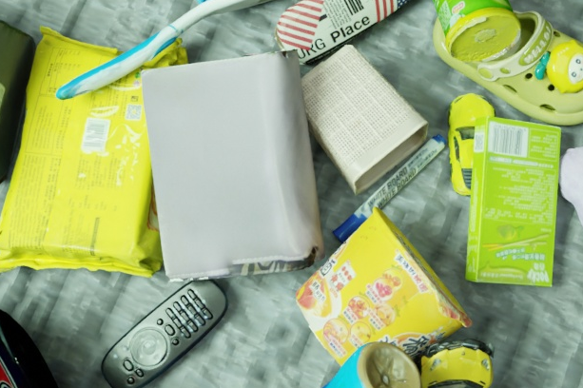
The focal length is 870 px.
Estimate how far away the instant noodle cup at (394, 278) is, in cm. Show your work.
Opposite edges: (374, 209), (470, 325)
True span ≈ 13.6 cm
Span in pixels = √((470 - 374)² + (325 - 209)²) = 151 px
Depth = focal length × true span / span in pixels = 870 × 13.6 / 151 = 78.4 cm
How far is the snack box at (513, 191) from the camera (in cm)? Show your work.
Opposite edges: (518, 121), (508, 284)
True span ≈ 15.7 cm
Span in pixels = √((518 - 508)² + (284 - 121)²) = 163 px
Depth = focal length × true span / span in pixels = 870 × 15.7 / 163 = 83.8 cm
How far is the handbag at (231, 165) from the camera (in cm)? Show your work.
Opposite edges: (218, 59), (246, 275)
True span ≈ 20.0 cm
Span in pixels = √((246 - 218)² + (275 - 59)²) = 218 px
Depth = focal length × true span / span in pixels = 870 × 20.0 / 218 = 79.8 cm
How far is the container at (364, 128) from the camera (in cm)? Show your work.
Opposite edges: (318, 63), (396, 166)
True span ≈ 12.6 cm
Span in pixels = √((396 - 318)² + (166 - 63)²) = 129 px
Depth = focal length × true span / span in pixels = 870 × 12.6 / 129 = 85.0 cm
